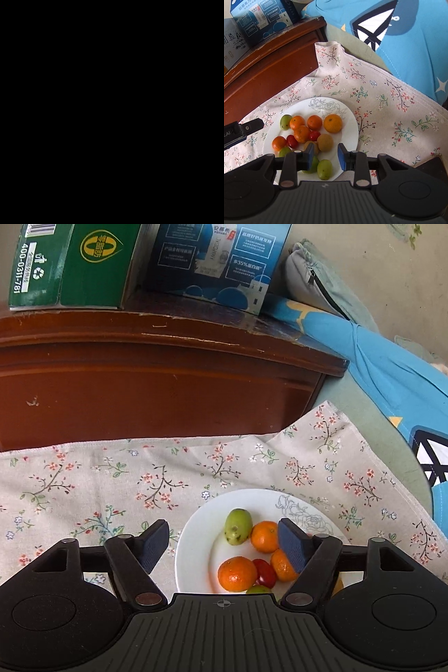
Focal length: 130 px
Need to know the nearer one: the white plate @ (351,121) or the spot at pixel (285,169).
spot at pixel (285,169)

In this picture, how far from the camera is the spot at pixel (276,42) in cm? Leave out the unit.
25.7

Depth of the spot at pixel (378,118) from the viewer in cm? Leave out the unit.
23.3

In the actual world, the white plate @ (351,121) is how far from the spot at pixel (398,93) in cm? Leave out the unit.
10.0

Tell me how far it is between the spot at pixel (235,44) and the spot at pixel (285,169). Report lengths in cm. Leave out the unit.
52.6

What's the distance from my viewpoint to the spot at pixel (235,44) in cm? Leave out the unit.
32.7

Give me the depth of the spot at pixel (281,149). Report lengths in cm. Leave out the unit.
21.4

